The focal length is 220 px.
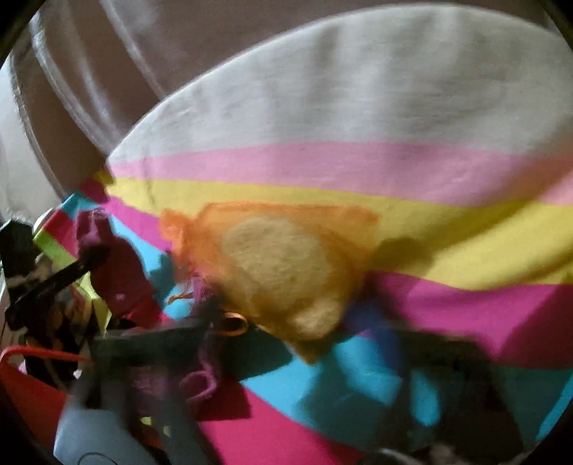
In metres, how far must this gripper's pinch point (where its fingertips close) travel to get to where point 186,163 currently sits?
0.127

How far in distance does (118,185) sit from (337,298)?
387 mm

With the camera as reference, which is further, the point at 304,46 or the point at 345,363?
the point at 345,363

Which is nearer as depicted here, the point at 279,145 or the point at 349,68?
the point at 349,68

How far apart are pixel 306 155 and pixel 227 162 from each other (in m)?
0.060

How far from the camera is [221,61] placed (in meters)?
0.117

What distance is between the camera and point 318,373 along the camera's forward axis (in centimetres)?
10.4

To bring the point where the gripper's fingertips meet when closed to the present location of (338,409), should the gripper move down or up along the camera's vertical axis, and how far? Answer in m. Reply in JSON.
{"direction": "down", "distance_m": 0.064}

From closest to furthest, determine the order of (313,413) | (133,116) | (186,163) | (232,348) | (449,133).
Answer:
1. (449,133)
2. (313,413)
3. (232,348)
4. (186,163)
5. (133,116)

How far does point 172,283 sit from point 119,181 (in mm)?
226

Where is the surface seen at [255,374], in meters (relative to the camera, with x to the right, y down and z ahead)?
(-0.022, 0.097, 0.118)

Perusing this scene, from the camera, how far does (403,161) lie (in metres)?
0.077

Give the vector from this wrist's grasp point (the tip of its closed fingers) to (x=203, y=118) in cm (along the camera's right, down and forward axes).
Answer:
(-6.3, -11.5, 0.9)

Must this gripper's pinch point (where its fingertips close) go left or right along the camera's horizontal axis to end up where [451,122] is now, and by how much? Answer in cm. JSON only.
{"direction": "right", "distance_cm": 5.9}

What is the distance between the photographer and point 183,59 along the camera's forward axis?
124 mm

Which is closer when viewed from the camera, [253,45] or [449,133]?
[449,133]

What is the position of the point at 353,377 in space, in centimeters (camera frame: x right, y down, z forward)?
(3.5, 8.4, 9.6)

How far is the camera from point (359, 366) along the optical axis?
98 mm

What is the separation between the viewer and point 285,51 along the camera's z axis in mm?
86

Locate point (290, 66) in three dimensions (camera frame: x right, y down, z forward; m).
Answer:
(0.000, -0.079, 0.089)

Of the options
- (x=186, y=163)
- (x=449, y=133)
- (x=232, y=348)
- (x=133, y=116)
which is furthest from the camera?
(x=133, y=116)

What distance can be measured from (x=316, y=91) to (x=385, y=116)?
0.111 feet

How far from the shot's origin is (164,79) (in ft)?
0.489

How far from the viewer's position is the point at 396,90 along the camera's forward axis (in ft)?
0.218

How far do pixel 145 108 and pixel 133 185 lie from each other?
11.3 cm

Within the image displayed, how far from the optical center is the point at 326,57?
0.252ft

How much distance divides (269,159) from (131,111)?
23.4 cm
